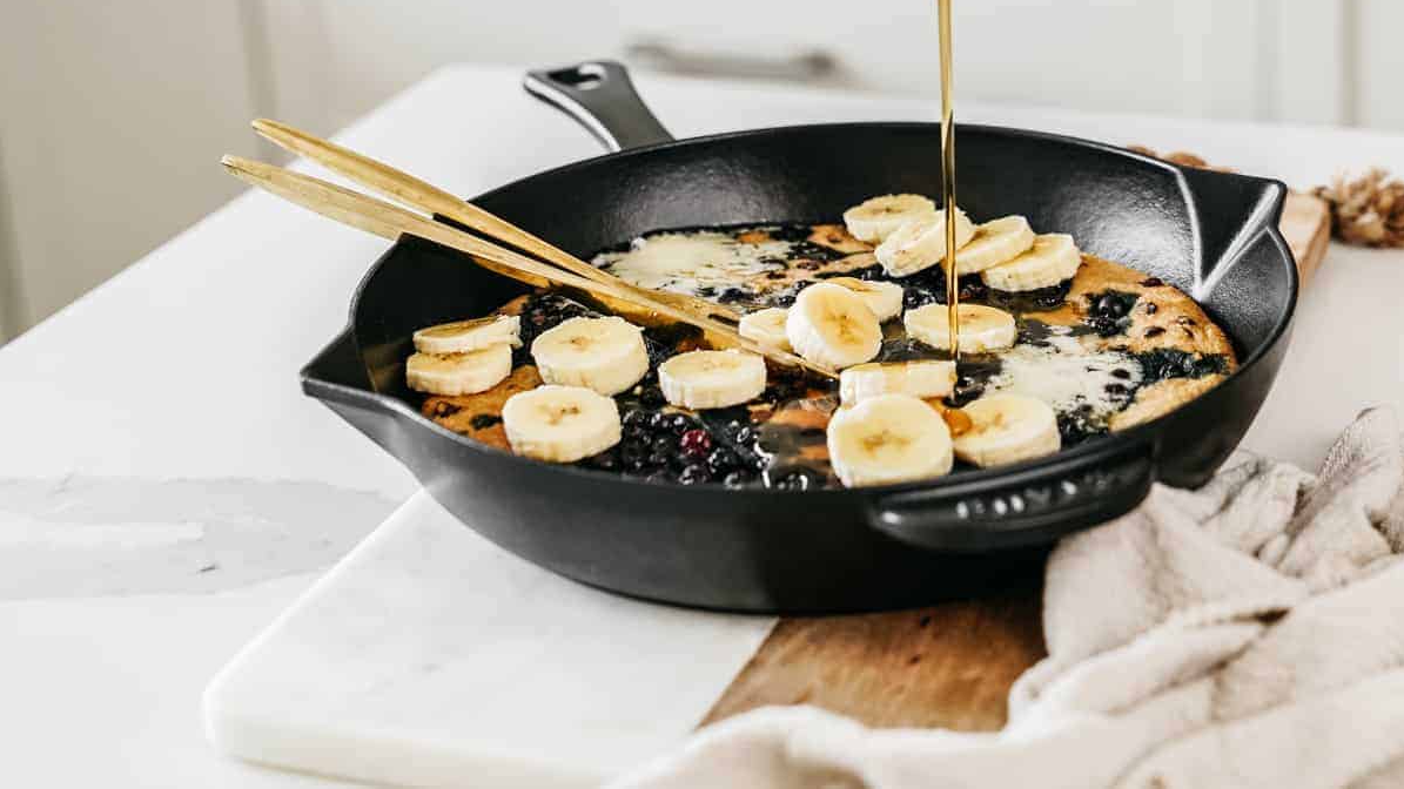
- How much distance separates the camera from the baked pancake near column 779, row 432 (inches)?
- 35.6 in
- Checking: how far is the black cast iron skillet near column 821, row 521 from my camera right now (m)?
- 0.804 m
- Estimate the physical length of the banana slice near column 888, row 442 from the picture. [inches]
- 1.4 in
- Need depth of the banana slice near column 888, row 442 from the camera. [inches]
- 34.1 in
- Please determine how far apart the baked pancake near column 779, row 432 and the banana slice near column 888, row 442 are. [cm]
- 4.9 cm
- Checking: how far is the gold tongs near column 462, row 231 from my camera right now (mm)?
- 981 mm
